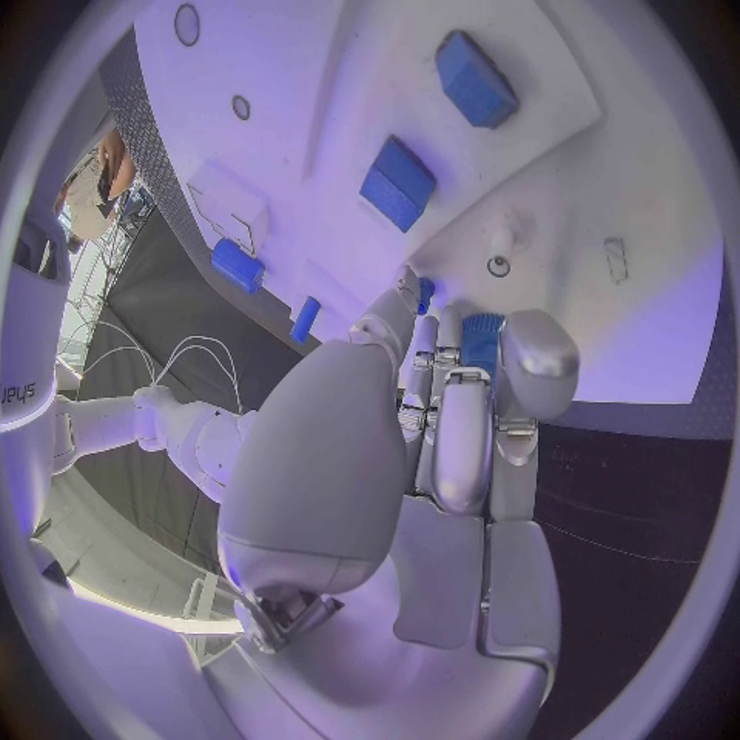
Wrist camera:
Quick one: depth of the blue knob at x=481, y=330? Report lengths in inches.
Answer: About 4.6 in.
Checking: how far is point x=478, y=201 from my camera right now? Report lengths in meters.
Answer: The camera is 0.066 m from point x=478, y=201.
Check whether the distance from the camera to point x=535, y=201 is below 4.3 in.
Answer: yep
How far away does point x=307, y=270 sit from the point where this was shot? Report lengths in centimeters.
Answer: I'd estimate 16.8 cm.
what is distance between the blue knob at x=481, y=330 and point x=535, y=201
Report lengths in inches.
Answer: Around 2.8 in.
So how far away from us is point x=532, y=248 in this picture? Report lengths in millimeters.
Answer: That's 68 mm.
